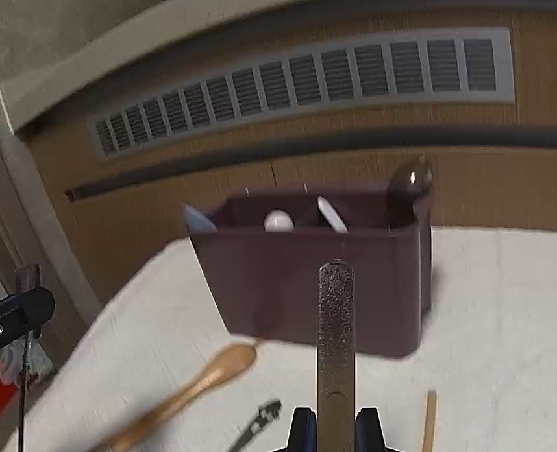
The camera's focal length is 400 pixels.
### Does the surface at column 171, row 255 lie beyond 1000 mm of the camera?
no

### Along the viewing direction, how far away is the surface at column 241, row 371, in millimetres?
It's roughly 306 mm from the lens.

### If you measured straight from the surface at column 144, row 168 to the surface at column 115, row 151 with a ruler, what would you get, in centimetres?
Just about 6.0 cm.

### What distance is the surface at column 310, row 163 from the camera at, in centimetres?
It's about 48.2 cm away.

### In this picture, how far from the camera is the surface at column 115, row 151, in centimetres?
It's about 59.4 cm away.

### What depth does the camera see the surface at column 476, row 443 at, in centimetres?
The depth is 19.1 cm.

